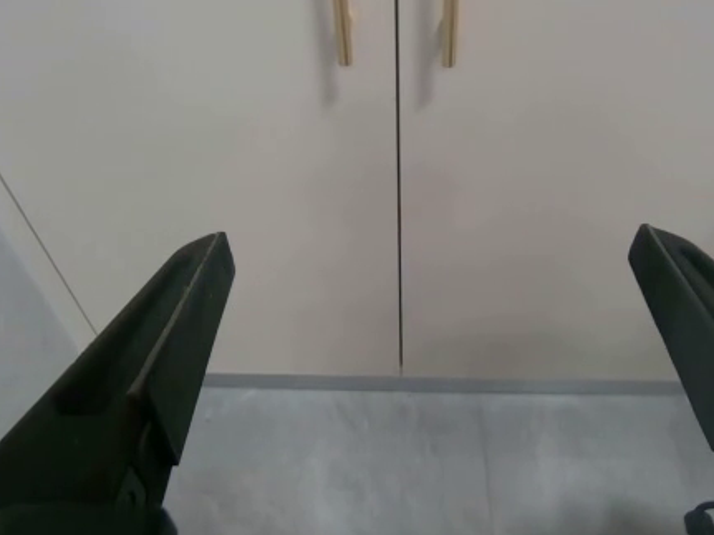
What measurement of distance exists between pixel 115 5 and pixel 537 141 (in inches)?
14.25

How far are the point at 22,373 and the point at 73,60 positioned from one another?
38.1 cm

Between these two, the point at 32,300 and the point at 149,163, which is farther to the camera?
the point at 32,300

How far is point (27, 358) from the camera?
65.2 centimetres

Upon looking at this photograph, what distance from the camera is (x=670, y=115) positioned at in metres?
0.44

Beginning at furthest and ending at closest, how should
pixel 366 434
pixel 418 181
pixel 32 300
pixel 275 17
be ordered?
pixel 366 434 → pixel 32 300 → pixel 418 181 → pixel 275 17

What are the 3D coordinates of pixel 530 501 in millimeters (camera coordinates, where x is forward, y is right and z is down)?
(709, 236, 317)

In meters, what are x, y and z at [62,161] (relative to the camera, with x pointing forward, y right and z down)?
(0.536, -0.283, -0.102)

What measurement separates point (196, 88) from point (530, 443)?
0.64m

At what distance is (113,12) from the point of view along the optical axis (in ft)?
1.41

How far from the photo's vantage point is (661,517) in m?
0.68

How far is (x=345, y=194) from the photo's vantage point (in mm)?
529

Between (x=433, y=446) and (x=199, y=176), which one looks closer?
(x=199, y=176)

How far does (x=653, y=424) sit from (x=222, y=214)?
0.68 metres

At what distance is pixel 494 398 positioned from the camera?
81.6 cm

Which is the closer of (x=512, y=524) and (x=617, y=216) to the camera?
(x=617, y=216)

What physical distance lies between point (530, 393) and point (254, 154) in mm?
561

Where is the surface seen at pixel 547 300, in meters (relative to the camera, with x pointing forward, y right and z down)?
(0.608, 0.221, 0.038)

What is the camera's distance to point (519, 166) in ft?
1.61

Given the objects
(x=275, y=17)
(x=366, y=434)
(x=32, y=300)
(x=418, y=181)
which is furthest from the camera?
(x=366, y=434)

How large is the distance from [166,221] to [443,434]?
0.48m

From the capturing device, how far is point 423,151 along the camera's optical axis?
48.8 centimetres

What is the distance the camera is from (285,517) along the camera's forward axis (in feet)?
2.35
